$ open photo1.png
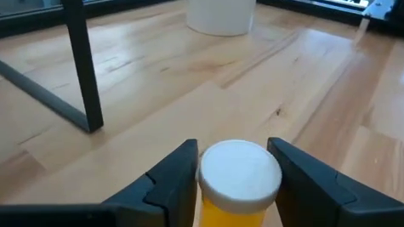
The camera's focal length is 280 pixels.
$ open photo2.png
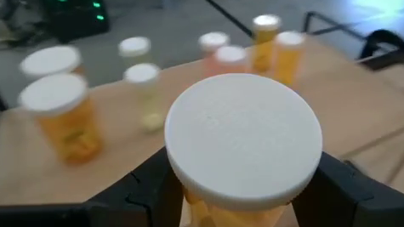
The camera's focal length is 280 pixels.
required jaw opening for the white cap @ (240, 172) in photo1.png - 0.026 meters
